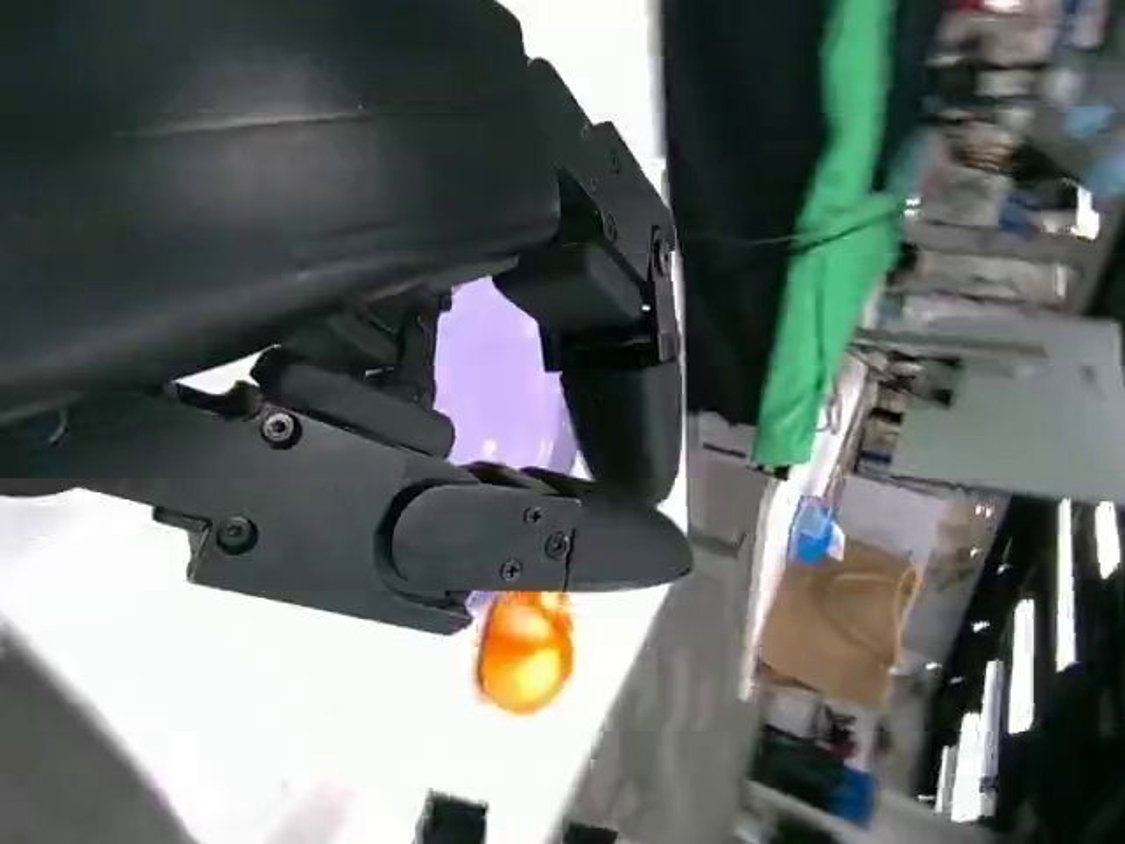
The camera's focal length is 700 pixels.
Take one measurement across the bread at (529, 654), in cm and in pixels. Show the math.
True span ≈ 7.0 cm
Edges: (477, 654), (575, 654)
Span in the image = 575 − 477 = 98 px
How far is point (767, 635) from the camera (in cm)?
131.0
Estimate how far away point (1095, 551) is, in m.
3.914
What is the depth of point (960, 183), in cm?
511.5
